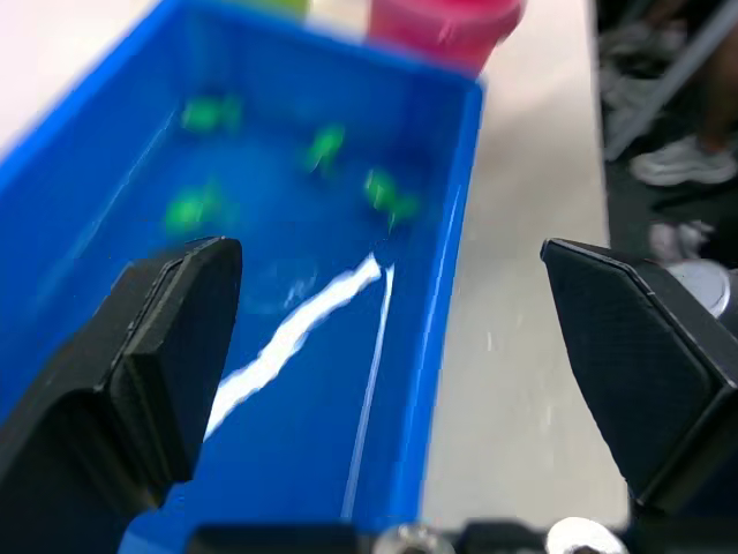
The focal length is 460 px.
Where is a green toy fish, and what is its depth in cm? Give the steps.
Pixel: (205, 114)
Edges: (181, 114), (241, 114)
Size in pixels = 241 − 181 = 60 px
Physical size ≈ 3.7 cm
Depth = focal length × physical size / size in pixels = 460 × 3.7 / 60 = 28.4 cm
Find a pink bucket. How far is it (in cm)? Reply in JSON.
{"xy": [457, 34], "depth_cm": 27.1}
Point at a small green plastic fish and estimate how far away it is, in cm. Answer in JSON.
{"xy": [324, 150], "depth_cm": 29.4}
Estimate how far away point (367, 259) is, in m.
0.263
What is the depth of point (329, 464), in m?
0.207
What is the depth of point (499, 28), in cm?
28.2
